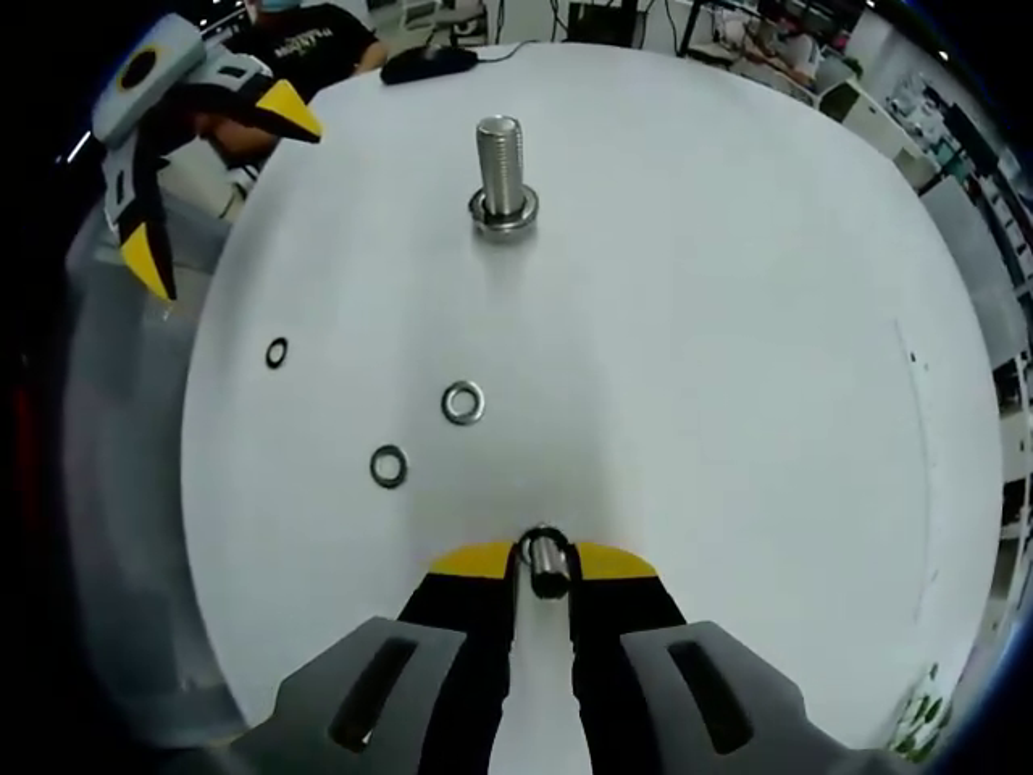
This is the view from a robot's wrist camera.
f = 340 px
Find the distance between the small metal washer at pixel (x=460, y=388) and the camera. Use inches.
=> 5.8
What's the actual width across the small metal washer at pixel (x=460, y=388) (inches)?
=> 0.7
